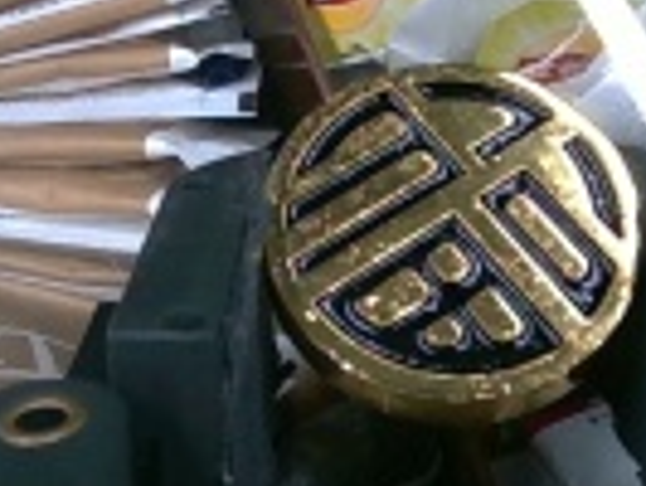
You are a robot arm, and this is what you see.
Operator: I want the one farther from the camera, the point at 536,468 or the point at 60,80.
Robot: the point at 60,80
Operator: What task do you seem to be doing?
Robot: Possibly handling a gold disc-shaped object
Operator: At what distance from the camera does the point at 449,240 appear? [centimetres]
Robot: 8.9 cm
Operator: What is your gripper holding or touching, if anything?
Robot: It isn't clear whether the gripper is holding anything, though a round gold disc sits right next to a dark block-like part that may belong to it.
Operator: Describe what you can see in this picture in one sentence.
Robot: A round gold-coloured emblem with dark raised-line patterns is seen close up beside a dark green block-like part, with brown and white layered items on the left and colourful packaging behind.
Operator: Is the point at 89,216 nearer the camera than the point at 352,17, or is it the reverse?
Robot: the point at 89,216
